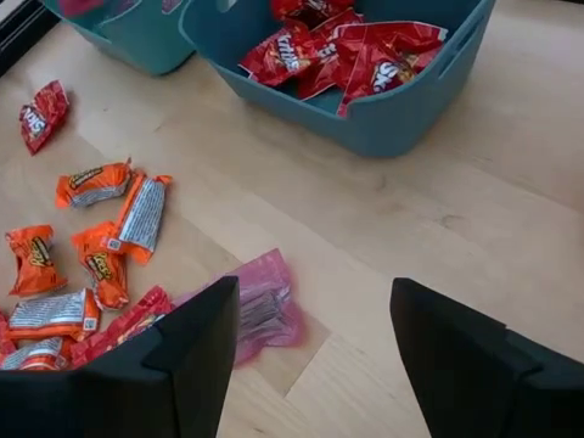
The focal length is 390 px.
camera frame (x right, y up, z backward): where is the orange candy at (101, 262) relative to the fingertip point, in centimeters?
[-14.6, -1.2, -18.8]
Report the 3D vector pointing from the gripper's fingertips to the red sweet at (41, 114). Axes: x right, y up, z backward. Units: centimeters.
[-26.7, 13.3, -30.9]
